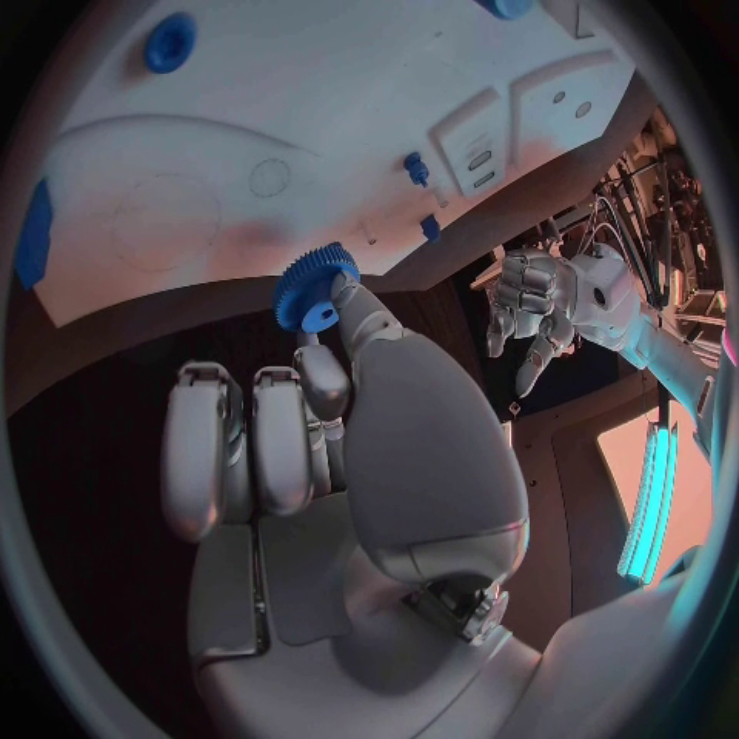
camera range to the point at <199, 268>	11cm.
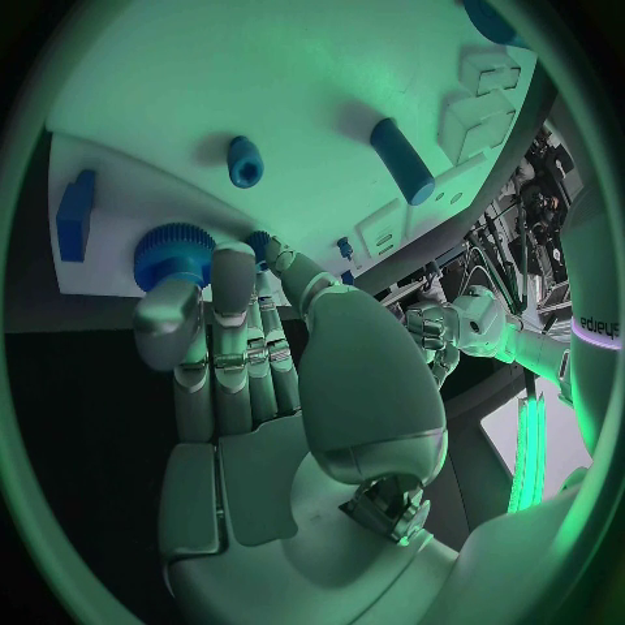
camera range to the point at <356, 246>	22cm.
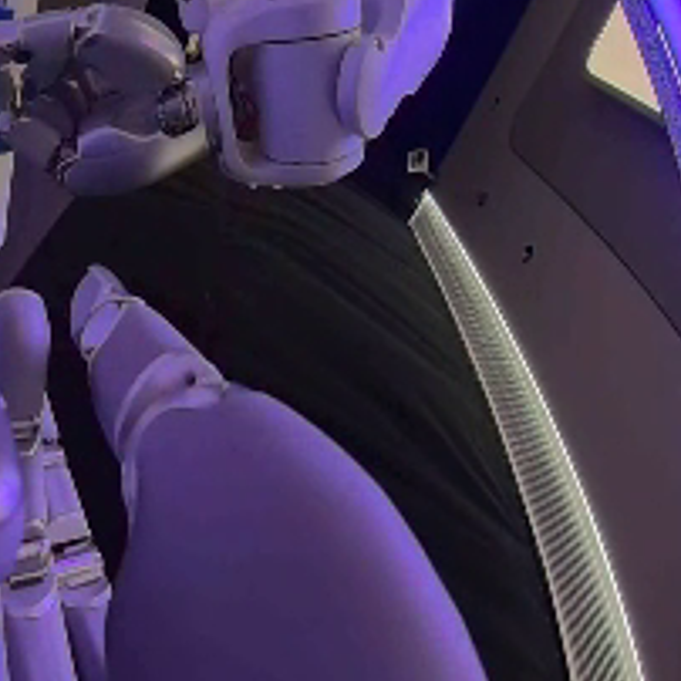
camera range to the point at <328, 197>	247cm.
